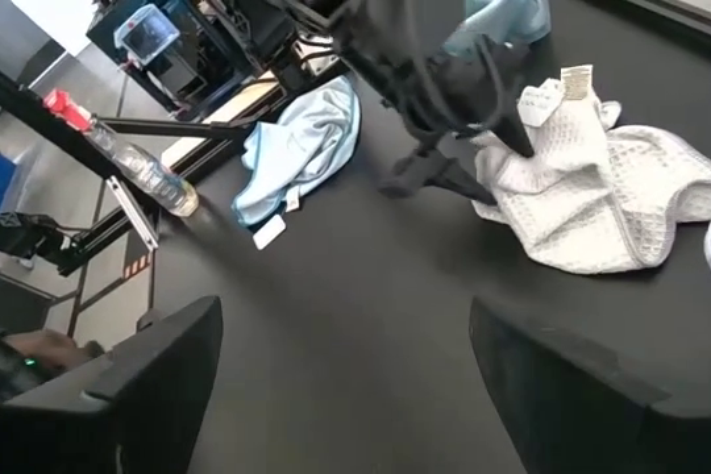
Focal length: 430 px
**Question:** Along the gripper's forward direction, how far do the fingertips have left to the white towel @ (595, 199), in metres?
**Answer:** approx. 0.239 metres

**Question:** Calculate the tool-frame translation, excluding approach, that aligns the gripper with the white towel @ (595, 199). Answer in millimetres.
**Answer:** right: 224 millimetres / down: 35 millimetres

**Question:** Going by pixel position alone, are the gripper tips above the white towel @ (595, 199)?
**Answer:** no

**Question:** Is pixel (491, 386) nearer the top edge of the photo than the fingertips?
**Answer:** no

